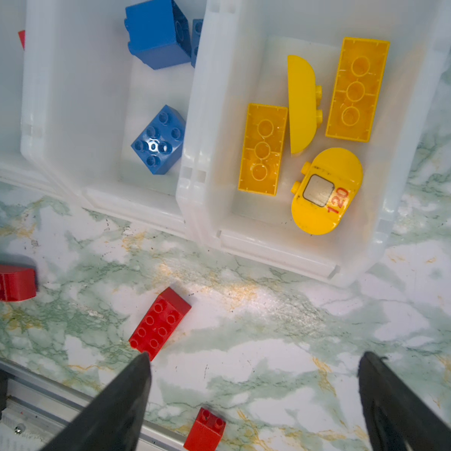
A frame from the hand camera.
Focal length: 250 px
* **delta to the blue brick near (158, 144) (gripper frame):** Left 0.078 m / up 0.045 m / forward 0.162 m.
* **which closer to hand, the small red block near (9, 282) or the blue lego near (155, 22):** The blue lego.
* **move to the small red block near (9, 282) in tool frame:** Left 0.266 m / down 0.094 m / forward 0.163 m.
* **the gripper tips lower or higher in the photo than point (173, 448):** Higher.
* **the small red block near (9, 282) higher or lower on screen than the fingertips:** Higher.
